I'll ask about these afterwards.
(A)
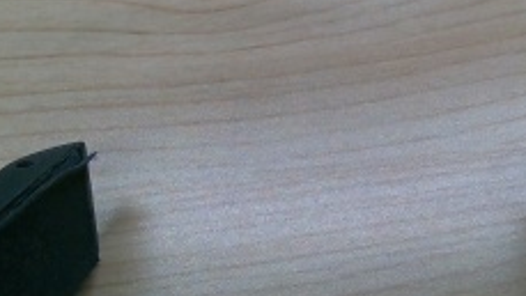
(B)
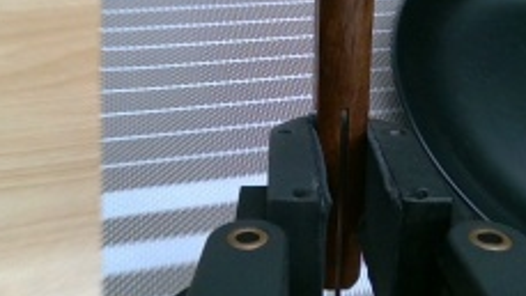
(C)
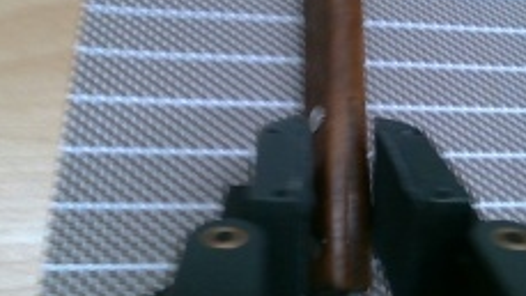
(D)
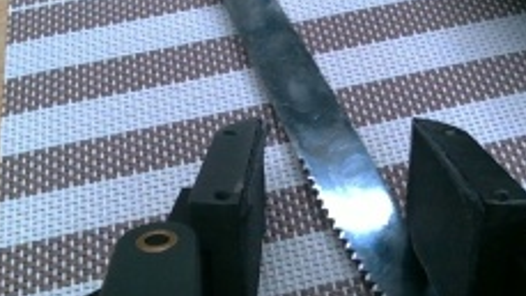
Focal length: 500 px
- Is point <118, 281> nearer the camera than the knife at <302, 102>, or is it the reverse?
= point <118, 281>
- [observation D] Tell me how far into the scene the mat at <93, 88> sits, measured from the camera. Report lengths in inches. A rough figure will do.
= 5
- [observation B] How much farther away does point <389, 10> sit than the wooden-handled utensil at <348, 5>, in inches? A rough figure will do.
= 7
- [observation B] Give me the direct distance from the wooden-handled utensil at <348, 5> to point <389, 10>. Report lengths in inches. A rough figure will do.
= 8
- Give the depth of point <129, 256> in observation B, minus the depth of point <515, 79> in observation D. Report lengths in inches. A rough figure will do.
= 3
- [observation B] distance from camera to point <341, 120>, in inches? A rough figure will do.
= 4
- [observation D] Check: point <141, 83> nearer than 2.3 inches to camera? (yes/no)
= no
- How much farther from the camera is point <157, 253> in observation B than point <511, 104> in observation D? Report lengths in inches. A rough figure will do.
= 3
